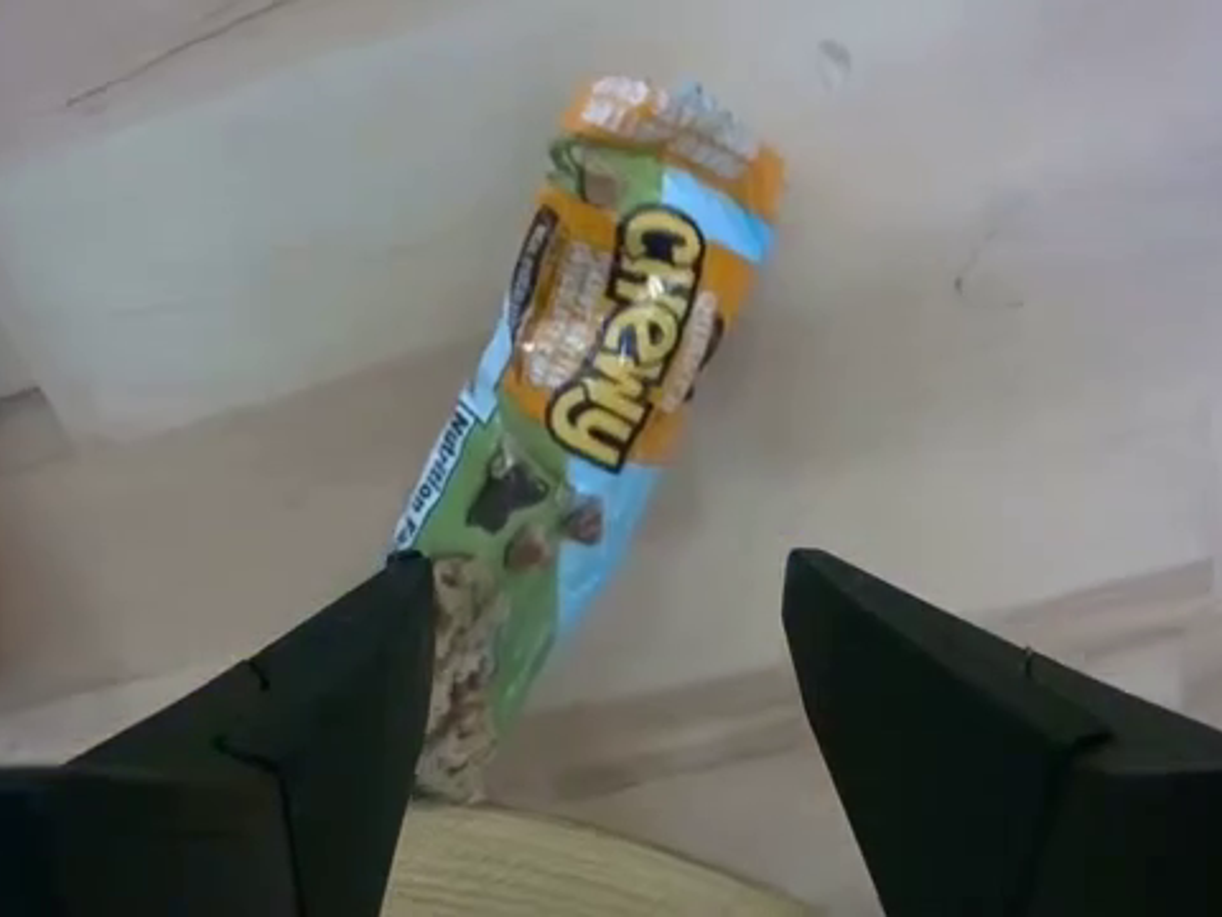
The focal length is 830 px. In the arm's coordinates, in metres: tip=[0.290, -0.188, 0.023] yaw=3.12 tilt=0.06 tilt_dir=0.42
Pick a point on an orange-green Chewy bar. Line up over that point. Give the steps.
Orange-green Chewy bar: pixel (594, 408)
Going straight down, the gripper lands at: (627, 565)
Offset right in the image ≈ -0.005 m
Offset up in the image ≈ 0.023 m
Image right, in the arm's axes = (cos(yaw), sin(yaw)) = (cos(3.12), sin(3.12)) = (-1.000, 0.022)
Image up, in the arm's axes = (-sin(yaw), cos(yaw)) = (-0.022, -1.000)
Move = offset right · image right + offset up · image up = -0.005 · (-1.000, 0.022) + 0.023 · (-0.022, -1.000) = (0.004, -0.023) m
Target = tip + move = (0.290, -0.188) + (0.004, -0.023) = (0.294, -0.211) m
Distance to move = √(0.004² + (-0.023)²) = 0.023 m
Lined up before moving (within 0.02 m)? 0.023 ≥ 0.02, so no
